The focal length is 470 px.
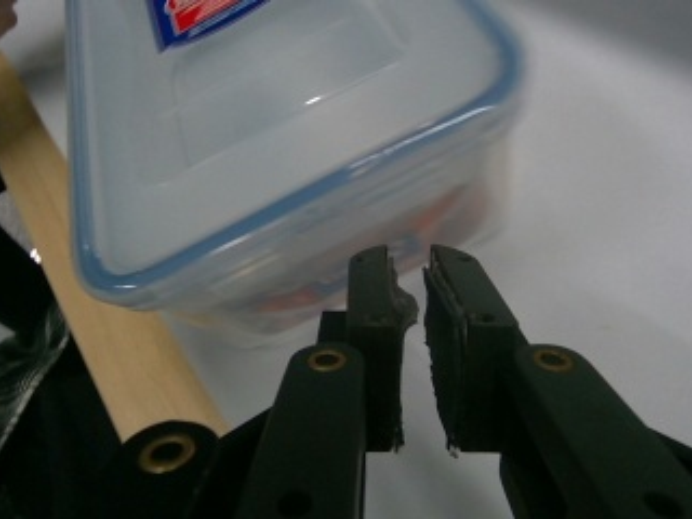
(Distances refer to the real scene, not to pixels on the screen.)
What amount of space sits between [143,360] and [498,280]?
0.457ft

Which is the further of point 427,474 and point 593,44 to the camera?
point 593,44

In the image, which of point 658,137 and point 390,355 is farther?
point 658,137

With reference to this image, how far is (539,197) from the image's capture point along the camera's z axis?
0.16m

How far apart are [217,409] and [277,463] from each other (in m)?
0.13

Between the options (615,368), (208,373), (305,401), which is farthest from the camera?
(208,373)

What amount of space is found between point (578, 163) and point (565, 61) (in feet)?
0.16

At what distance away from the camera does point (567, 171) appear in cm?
16.3

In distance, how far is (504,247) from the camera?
0.16 metres

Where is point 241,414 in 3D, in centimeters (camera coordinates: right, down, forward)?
(-3.6, 5.4, 16.5)

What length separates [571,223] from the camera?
155mm

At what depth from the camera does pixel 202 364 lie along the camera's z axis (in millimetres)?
178

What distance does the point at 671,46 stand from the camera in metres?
0.17

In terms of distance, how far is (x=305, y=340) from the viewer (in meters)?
0.17

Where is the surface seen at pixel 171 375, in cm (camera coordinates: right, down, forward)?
(-6.6, 4.4, 18.2)

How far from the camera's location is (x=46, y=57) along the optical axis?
32.0 cm

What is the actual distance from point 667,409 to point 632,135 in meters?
0.09
